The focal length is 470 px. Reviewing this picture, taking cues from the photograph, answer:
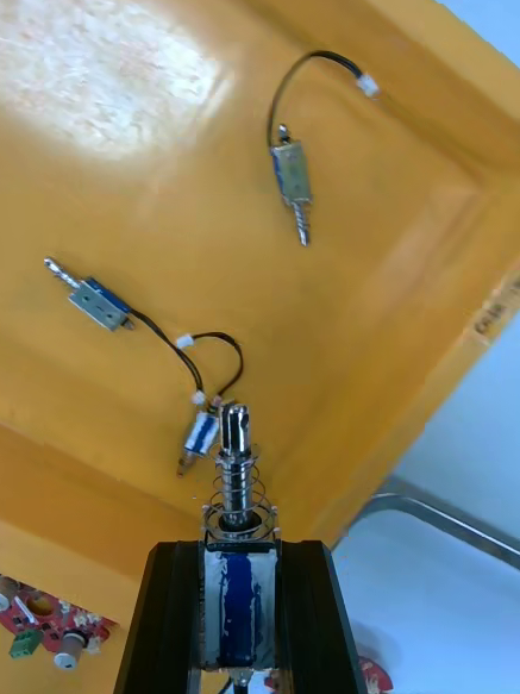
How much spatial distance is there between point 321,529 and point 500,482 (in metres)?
0.157

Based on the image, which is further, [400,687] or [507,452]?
[400,687]

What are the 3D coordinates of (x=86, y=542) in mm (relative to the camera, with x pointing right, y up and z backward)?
(-92, -104, -246)

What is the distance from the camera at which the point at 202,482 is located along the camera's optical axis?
0.304m

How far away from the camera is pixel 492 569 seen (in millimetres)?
346

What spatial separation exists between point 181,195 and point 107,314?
76 millimetres

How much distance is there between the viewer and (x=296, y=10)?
0.714 ft

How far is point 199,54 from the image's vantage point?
0.756 ft

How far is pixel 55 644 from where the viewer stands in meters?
0.324

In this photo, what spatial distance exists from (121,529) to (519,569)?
0.284 meters

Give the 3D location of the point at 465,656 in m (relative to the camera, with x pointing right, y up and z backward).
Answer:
(0.159, -0.240, -0.370)

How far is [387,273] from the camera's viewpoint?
0.273 m

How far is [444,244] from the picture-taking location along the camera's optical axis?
264 millimetres

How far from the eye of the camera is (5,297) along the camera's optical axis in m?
0.258

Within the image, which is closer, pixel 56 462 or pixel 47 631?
pixel 56 462

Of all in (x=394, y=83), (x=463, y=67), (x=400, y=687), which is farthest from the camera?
(x=400, y=687)

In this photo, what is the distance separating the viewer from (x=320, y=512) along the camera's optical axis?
245 millimetres

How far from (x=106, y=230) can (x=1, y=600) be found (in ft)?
0.797

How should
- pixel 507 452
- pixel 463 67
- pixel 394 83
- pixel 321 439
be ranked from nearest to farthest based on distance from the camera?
1. pixel 463 67
2. pixel 394 83
3. pixel 321 439
4. pixel 507 452

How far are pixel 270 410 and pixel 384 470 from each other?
83 millimetres

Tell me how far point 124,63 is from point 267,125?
78 millimetres

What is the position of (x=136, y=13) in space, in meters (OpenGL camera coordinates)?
(-0.061, 0.165, -0.222)

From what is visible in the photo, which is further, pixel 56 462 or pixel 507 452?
pixel 507 452
